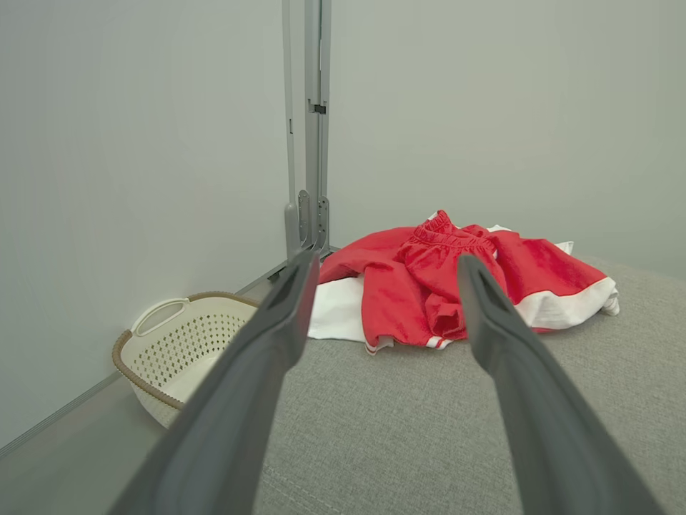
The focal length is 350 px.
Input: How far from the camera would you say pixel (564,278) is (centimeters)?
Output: It's about 32.9 centimeters away.
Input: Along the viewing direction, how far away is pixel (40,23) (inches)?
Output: Close to 15.8 inches.
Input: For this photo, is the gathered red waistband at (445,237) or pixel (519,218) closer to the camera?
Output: The gathered red waistband at (445,237) is closer to the camera.
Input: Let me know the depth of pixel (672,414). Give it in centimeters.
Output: Roughly 23.8 centimeters from the viewpoint.
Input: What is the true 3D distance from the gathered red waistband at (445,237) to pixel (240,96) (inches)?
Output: 20.2 inches
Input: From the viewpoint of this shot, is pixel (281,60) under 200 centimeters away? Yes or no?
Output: yes
